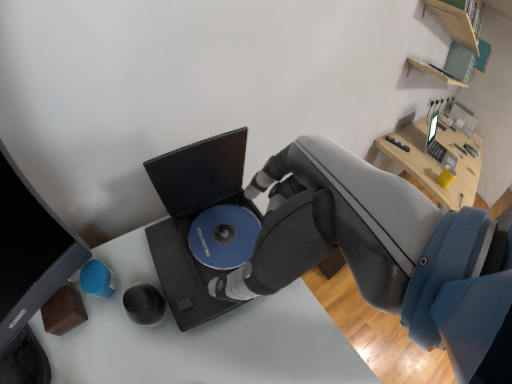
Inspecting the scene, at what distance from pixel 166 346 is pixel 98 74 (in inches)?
17.10

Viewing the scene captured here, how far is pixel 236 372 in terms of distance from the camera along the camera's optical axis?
0.651 ft

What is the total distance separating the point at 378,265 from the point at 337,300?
1308 millimetres

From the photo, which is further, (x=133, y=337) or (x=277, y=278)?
(x=133, y=337)

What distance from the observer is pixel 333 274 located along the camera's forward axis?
43.81 inches

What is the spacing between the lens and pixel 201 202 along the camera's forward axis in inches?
13.44

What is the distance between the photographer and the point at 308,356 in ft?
0.70

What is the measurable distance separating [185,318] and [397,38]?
1.04 meters

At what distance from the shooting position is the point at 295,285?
28.6cm

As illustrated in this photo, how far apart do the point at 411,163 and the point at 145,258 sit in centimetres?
114.3

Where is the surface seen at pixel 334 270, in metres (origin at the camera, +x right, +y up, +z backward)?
(0.460, -0.460, -1.089)

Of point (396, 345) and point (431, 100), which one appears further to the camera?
point (431, 100)

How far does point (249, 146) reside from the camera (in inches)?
21.29

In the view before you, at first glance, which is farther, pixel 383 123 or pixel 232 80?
pixel 383 123

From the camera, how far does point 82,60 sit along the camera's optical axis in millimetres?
197

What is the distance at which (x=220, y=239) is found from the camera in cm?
31.1

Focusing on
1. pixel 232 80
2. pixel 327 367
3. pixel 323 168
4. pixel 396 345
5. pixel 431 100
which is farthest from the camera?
pixel 431 100

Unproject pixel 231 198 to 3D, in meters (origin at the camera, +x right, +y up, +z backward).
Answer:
(-0.044, -0.012, -0.370)

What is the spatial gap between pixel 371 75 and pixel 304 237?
0.77 metres

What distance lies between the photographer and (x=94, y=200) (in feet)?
1.24

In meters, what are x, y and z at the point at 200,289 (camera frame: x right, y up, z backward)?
(-0.078, -0.137, -0.260)

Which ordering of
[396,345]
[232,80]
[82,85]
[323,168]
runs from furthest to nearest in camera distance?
[396,345] → [232,80] → [82,85] → [323,168]

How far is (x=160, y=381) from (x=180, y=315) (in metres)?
0.11
